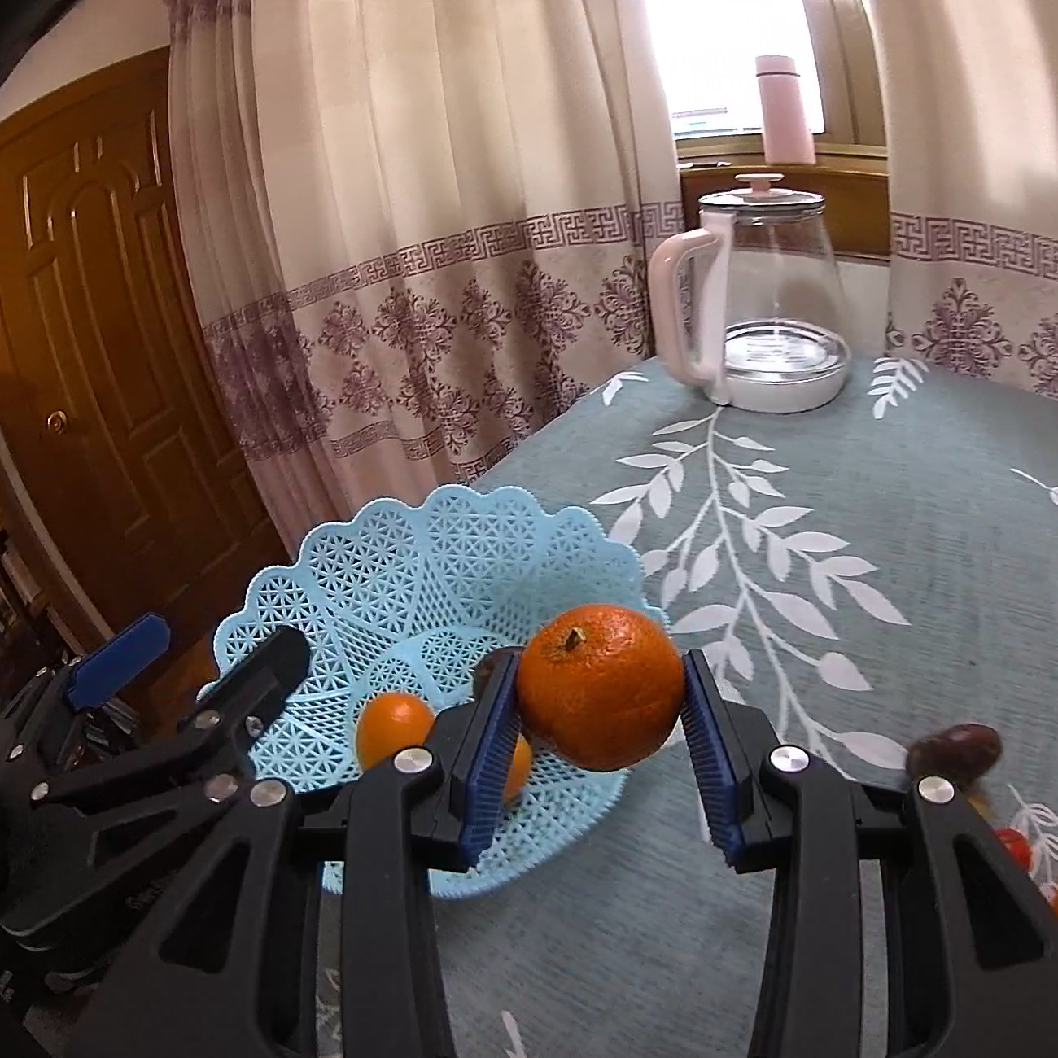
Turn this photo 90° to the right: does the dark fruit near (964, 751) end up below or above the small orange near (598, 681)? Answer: Below.
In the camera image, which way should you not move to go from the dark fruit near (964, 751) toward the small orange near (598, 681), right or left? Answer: Right.
